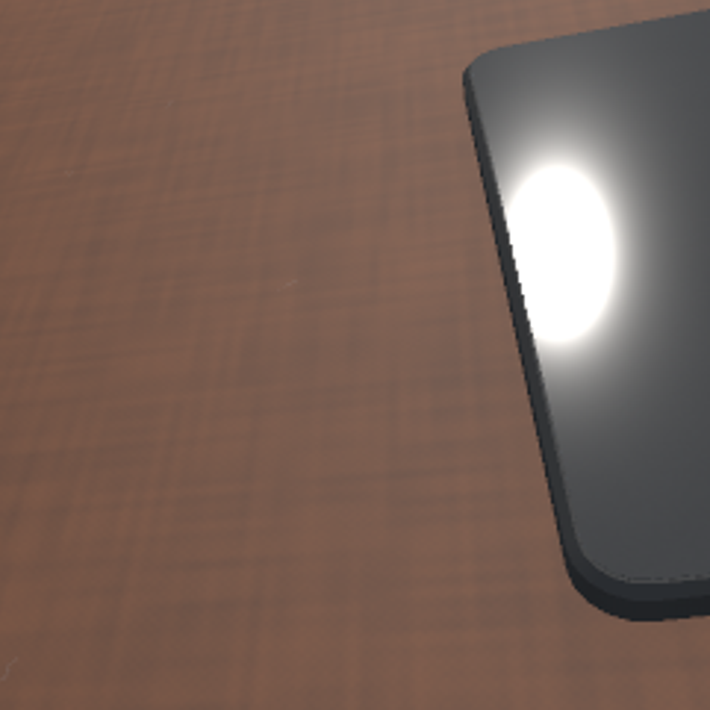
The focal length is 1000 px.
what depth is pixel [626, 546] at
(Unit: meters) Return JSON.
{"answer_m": 0.13}

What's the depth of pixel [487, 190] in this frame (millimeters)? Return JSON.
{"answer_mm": 191}

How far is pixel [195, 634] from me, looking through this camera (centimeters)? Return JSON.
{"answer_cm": 14}

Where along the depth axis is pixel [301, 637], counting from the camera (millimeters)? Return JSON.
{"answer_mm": 136}

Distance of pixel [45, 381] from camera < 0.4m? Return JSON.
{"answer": true}

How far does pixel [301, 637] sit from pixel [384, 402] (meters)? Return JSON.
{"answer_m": 0.04}

